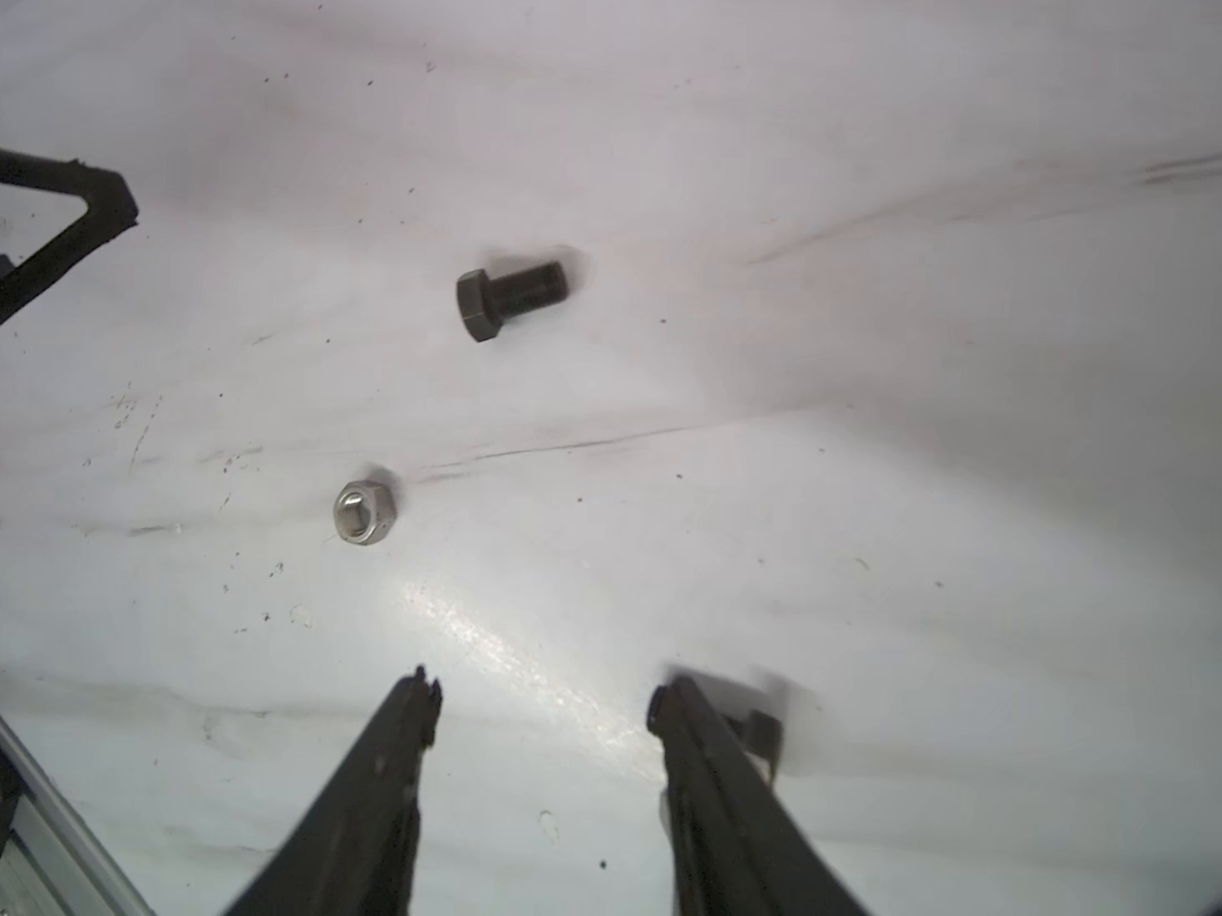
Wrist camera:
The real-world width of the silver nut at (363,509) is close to 2.7 centimetres.
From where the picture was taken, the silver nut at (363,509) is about 24.2 centimetres away.
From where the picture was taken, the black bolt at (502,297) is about 21.1 centimetres away.
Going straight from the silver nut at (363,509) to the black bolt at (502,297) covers 10.6 centimetres.
